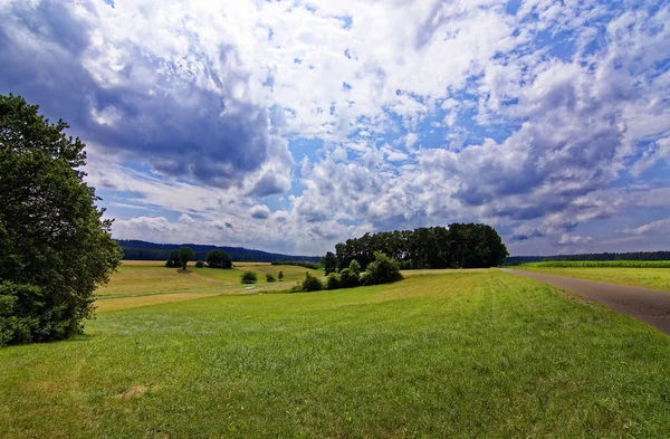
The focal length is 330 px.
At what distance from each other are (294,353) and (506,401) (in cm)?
804

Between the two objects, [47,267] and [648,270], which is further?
[648,270]

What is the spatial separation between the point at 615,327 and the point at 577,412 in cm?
1015

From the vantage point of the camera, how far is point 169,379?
1088 centimetres

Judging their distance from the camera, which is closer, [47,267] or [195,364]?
[195,364]

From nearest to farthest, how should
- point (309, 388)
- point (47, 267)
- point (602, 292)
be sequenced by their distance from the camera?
point (309, 388) → point (47, 267) → point (602, 292)

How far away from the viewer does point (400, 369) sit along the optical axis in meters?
11.7

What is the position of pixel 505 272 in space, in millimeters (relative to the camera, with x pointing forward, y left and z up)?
(78250, -39814, -12271)

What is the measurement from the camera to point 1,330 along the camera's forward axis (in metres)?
15.3

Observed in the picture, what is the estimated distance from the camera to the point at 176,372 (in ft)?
37.9

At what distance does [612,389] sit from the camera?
30.1 ft

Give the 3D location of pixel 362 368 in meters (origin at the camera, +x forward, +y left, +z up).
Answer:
(11.95, -0.98, -5.30)

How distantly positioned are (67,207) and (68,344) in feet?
25.8

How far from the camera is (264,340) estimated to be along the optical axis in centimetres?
1688

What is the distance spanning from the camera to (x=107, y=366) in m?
12.1

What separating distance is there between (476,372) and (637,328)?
390 inches

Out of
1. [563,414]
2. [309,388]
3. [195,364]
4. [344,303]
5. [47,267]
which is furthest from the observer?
[344,303]

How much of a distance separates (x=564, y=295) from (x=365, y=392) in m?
24.7

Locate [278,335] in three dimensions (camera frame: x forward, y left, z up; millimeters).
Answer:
(18141, 3057, -6295)

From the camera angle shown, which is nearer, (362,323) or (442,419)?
(442,419)

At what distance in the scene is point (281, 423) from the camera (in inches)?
322

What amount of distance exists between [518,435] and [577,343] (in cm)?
826

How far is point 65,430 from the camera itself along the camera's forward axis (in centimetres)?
764
